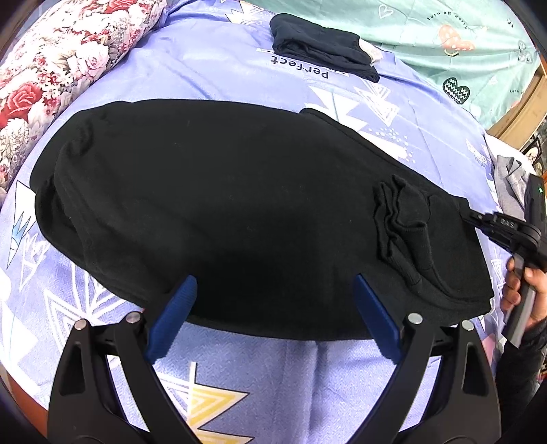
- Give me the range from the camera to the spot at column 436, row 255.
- Looks like 0.180 meters.
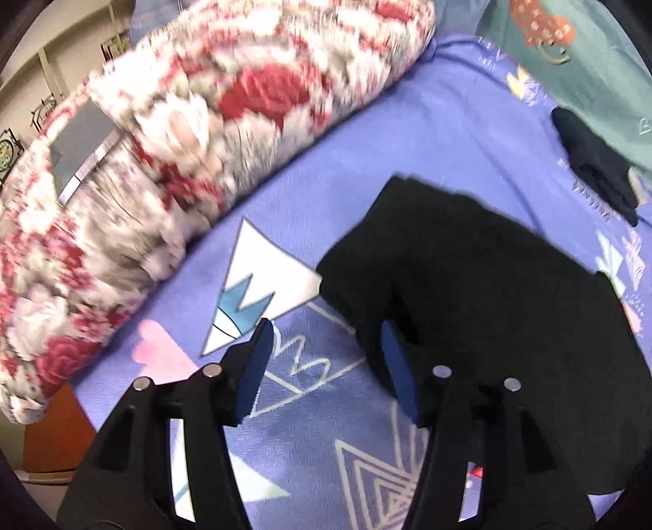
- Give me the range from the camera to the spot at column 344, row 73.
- Looks like 0.207 meters.
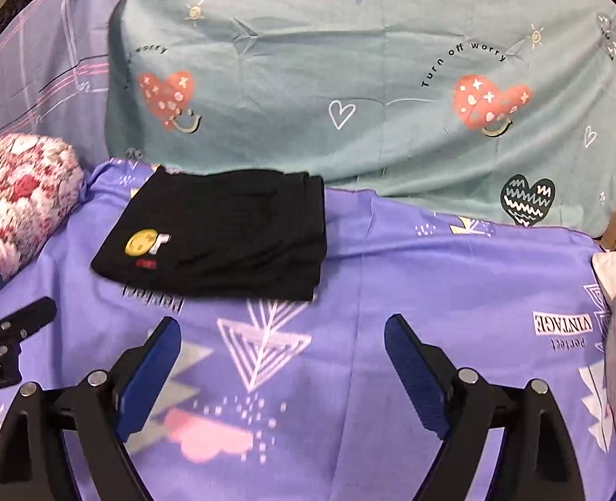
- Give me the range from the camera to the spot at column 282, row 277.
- Looks like 0.308 meters.
